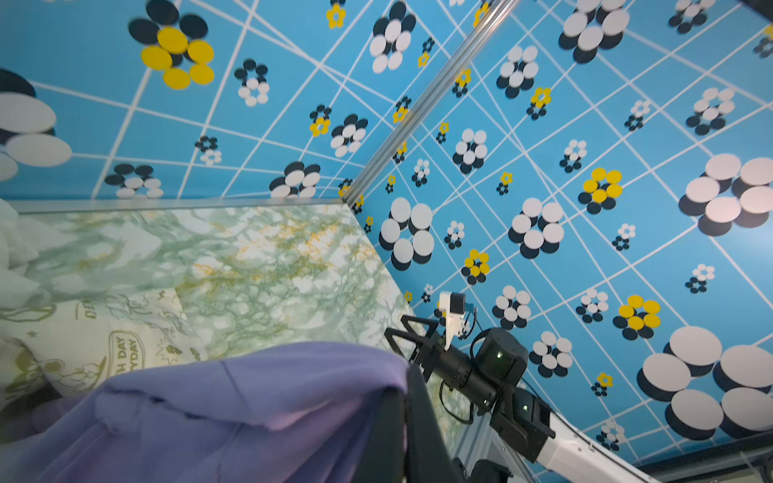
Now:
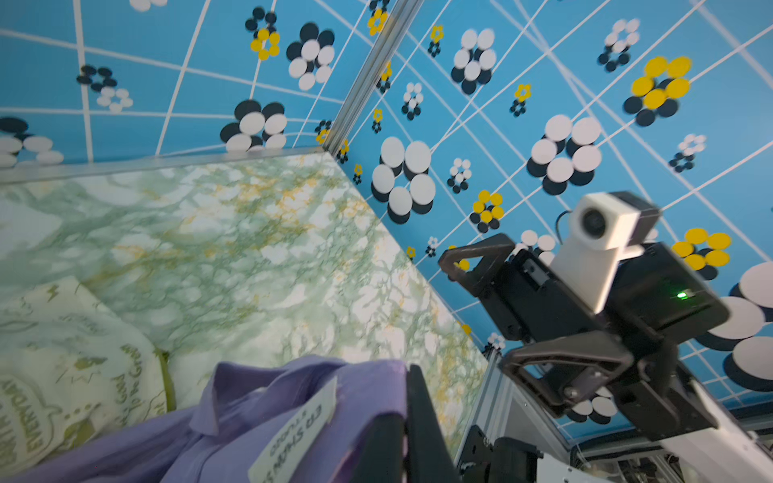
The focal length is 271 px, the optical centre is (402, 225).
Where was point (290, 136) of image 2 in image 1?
[319, 189]
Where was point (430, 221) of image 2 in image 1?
[427, 270]
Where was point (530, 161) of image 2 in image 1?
[511, 230]
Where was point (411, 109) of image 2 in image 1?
[419, 178]
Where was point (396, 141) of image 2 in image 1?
[404, 201]
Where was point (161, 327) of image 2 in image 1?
[220, 330]
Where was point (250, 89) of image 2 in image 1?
[300, 154]
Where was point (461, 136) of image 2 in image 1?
[457, 204]
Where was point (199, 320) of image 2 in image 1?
[246, 329]
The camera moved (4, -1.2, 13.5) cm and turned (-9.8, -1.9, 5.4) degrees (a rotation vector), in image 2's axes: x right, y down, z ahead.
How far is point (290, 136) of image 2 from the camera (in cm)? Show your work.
In image 1: (319, 189)
Lens distortion: small
Without the rotation = (319, 189) rotated by (9.8, 1.9, -5.4) degrees = (321, 149)
Shift in x = 321 - 290 = 31 px
Pixels from centre = 321 - 402 = -81 px
Depth = (focal length * move right - pixels from centre * move ahead) / shift = (271 * 4 - (-81) * 13.5) / 31 = (1084 - (-1093.5)) / 31 = 2177.5 / 31 = 70.2 cm
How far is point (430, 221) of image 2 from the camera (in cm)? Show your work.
In image 1: (427, 270)
Lens distortion: small
Without the rotation = (427, 270) rotated by (9.8, 1.9, -5.4) degrees = (438, 220)
Shift in x = 438 - 430 = 8 px, too small to triangulate
Depth by eye ≈ 73.7 cm
